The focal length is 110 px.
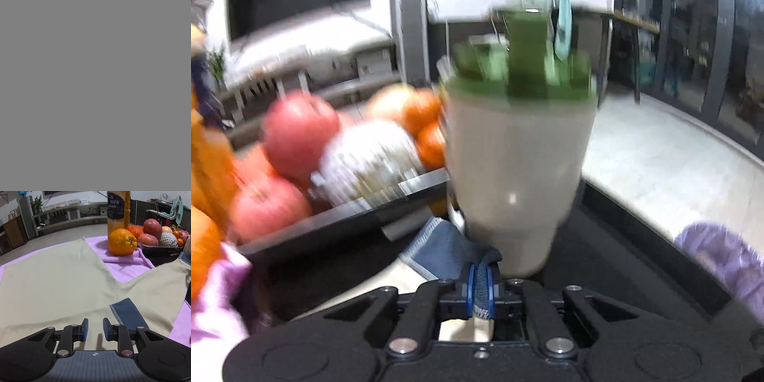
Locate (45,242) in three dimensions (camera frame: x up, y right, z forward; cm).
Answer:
(76.1, -83.2, 161.7)

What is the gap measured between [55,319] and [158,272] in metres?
0.308

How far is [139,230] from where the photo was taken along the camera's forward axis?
399mm

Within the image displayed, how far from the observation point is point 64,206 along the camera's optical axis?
1.630m

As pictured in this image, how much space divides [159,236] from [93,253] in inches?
11.41

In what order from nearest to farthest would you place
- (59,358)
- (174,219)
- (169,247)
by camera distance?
1. (59,358)
2. (169,247)
3. (174,219)

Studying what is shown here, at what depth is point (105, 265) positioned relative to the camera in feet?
1.057

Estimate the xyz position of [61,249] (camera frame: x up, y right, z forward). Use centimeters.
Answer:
(16.1, -14.6, 43.7)

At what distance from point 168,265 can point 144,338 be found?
34.4 cm

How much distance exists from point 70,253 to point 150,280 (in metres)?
0.293

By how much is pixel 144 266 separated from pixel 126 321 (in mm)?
213

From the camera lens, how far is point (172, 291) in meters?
0.245

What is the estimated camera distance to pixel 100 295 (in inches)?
10.00

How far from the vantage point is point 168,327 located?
6.88 inches

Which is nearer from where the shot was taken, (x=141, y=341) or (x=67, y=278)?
(x=141, y=341)

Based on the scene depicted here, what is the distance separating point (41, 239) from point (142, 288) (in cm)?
207.6

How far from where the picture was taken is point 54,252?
1.388ft

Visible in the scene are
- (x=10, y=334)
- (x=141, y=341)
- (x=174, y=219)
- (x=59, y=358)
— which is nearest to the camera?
(x=59, y=358)

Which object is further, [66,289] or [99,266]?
[99,266]

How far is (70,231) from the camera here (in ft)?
5.997

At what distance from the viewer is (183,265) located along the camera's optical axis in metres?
0.320

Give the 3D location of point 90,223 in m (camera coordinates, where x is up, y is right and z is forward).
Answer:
(1.357, -0.105, 2.076)

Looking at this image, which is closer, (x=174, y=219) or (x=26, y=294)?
(x=26, y=294)
